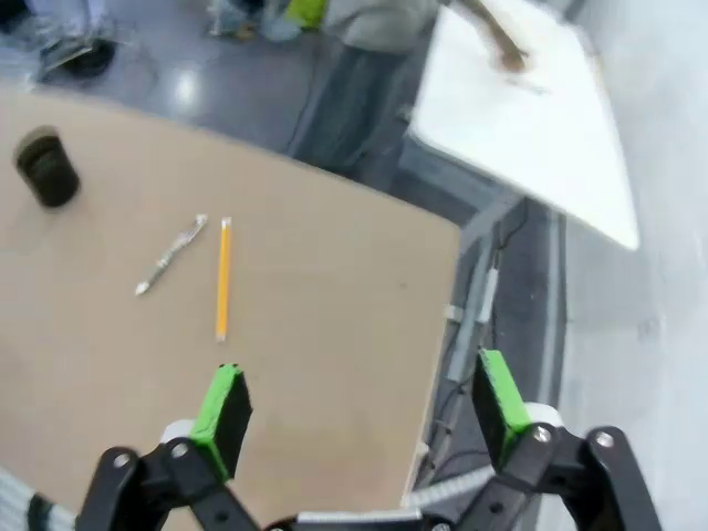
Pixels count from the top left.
the surface at (527, 184) depth value: 29 in
depth reading for the surface at (99, 126): 22 in
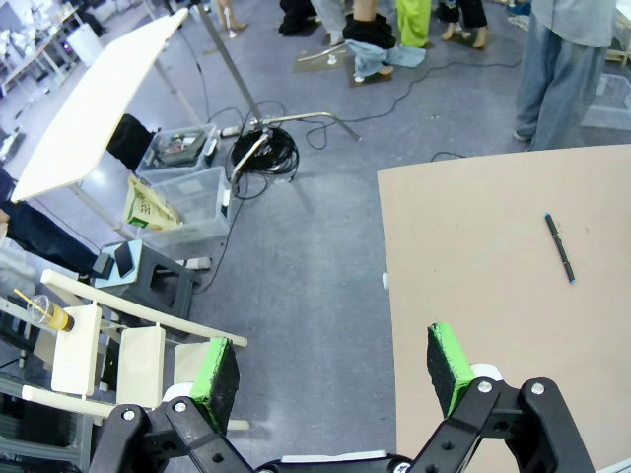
the surface at (361, 251) depth value: 62 in
depth reading for the surface at (467, 40): 80 in
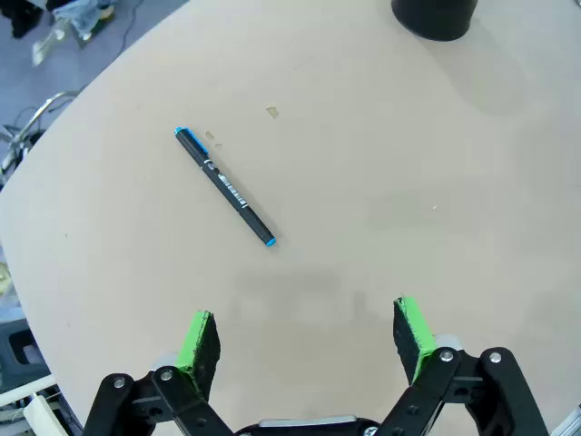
the surface at (113, 333) depth value: 11 in
depth reading for the surface at (275, 135): 10 in
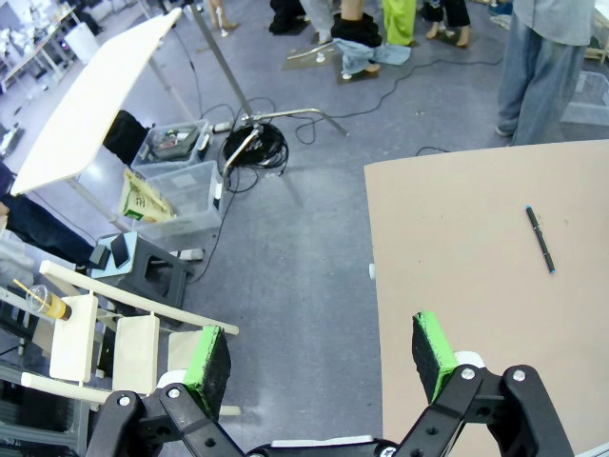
the surface at (228, 221) depth value: 72 in
depth reading for the surface at (237, 49): 108 in
